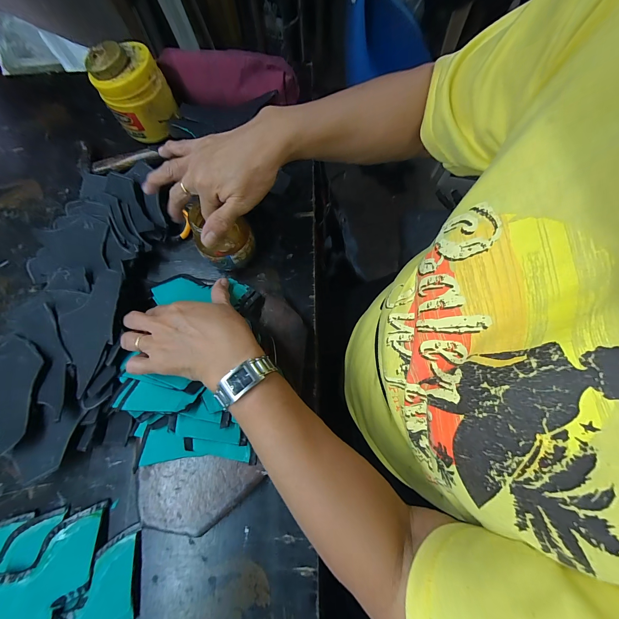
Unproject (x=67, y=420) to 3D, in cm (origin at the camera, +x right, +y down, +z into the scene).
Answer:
(-27.1, 12.5, 31.2)

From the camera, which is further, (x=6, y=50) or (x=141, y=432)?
(x=6, y=50)

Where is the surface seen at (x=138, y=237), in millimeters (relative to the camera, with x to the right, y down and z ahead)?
(-235, -99, 383)

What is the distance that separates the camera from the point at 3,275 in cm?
40.5

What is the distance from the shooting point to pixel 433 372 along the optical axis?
228mm

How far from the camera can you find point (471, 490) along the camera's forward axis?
178 mm

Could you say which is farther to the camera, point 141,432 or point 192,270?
point 192,270

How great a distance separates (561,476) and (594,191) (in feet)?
0.478

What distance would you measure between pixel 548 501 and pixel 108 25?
204.4cm

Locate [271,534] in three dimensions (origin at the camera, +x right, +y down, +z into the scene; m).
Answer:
(-0.040, 0.236, 0.293)

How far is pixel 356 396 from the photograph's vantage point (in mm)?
355

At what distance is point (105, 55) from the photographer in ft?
1.207

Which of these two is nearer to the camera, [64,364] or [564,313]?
[564,313]

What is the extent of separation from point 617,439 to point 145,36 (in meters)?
2.052

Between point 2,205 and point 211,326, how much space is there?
1.592ft

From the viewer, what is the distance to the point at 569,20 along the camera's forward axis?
162mm

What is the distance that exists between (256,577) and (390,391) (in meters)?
0.230

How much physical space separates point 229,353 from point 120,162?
0.407 meters

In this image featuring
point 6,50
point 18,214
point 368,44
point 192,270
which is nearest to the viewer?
point 192,270

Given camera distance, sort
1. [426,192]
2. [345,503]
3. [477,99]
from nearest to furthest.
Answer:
[345,503]
[477,99]
[426,192]

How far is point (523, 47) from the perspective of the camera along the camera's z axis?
0.637 feet

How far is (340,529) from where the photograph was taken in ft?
0.637

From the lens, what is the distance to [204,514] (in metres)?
0.282
